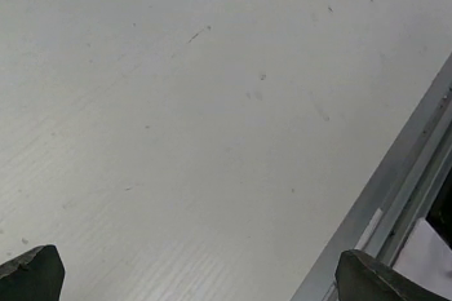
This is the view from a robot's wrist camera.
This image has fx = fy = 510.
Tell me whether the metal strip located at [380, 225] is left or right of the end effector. right
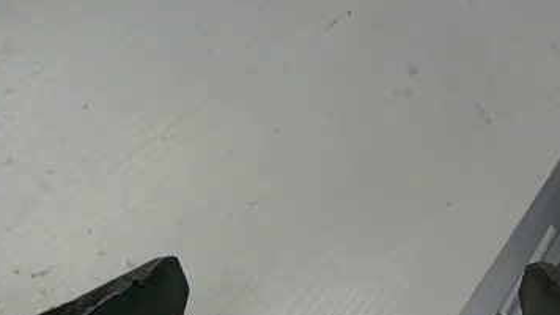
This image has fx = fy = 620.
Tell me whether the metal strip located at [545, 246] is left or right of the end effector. right
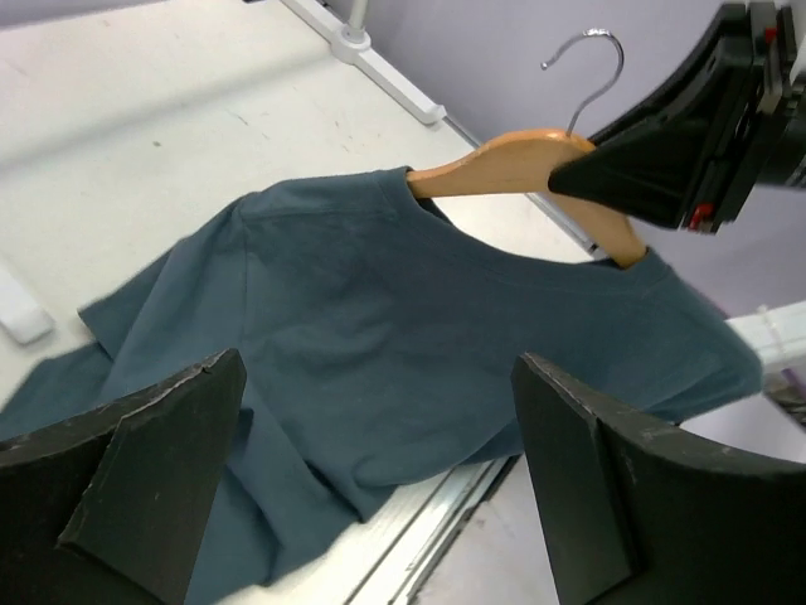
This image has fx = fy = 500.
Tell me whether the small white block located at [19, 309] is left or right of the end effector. left
